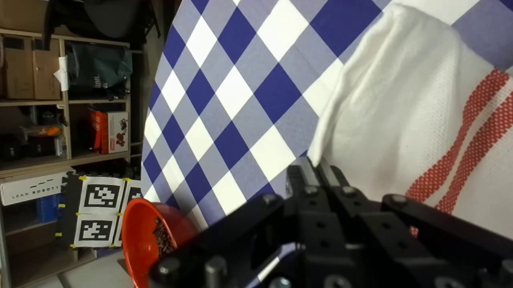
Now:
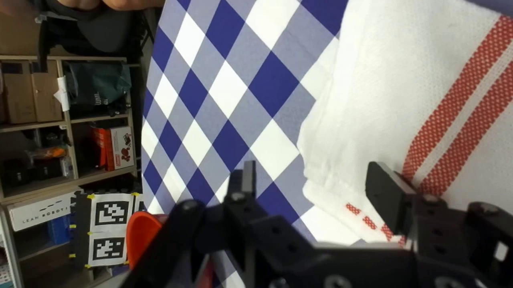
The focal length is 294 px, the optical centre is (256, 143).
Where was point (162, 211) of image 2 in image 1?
[158, 199]
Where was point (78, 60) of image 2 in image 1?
[81, 41]
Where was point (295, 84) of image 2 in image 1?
[297, 95]
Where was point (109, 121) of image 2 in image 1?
[107, 104]
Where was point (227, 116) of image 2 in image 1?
[231, 117]
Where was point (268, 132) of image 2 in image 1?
[268, 137]
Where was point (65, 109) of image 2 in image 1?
[63, 89]
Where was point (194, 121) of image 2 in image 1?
[198, 118]
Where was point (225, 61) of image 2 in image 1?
[234, 67]
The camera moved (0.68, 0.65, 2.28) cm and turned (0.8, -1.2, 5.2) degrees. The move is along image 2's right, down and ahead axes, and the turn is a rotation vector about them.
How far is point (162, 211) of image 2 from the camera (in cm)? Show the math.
Match in image 1: (158, 199)
Lens distortion: small
Without the rotation = (158, 199) rotated by (-0.8, 1.2, -5.2) degrees = (170, 211)
Shift in x = 170 - 162 = 8 px, too small to triangulate
Estimated depth ≈ 46.8 cm
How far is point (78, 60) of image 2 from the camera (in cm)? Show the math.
Match in image 1: (81, 41)
Lens distortion: small
Without the rotation = (81, 41) rotated by (-0.8, 1.2, -5.2) degrees = (82, 62)
Shift in x = 82 - 78 = 4 px, too small to triangulate
Estimated depth ≈ 166.8 cm
